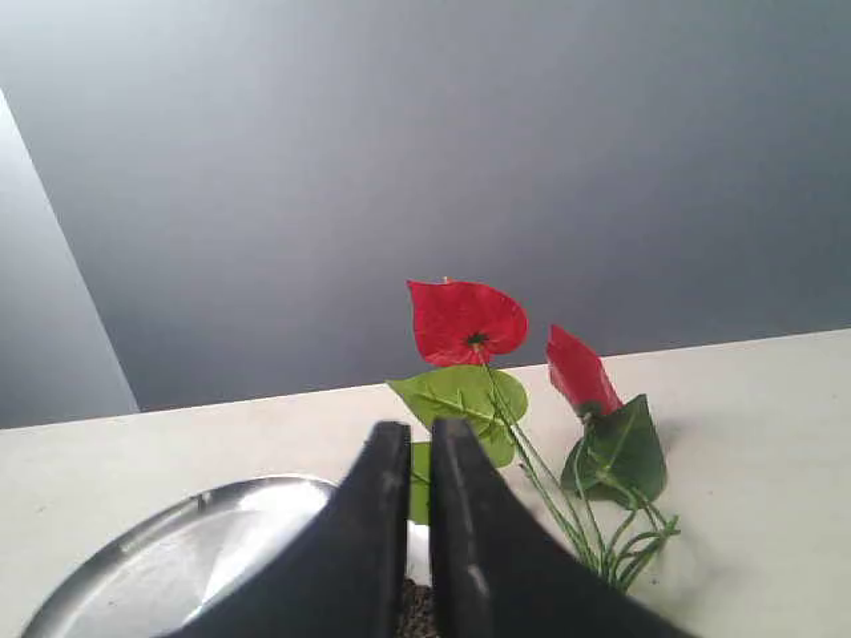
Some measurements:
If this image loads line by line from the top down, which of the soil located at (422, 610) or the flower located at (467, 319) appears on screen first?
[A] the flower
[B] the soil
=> A
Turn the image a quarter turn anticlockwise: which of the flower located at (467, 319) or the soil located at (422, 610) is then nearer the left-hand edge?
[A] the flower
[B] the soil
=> A
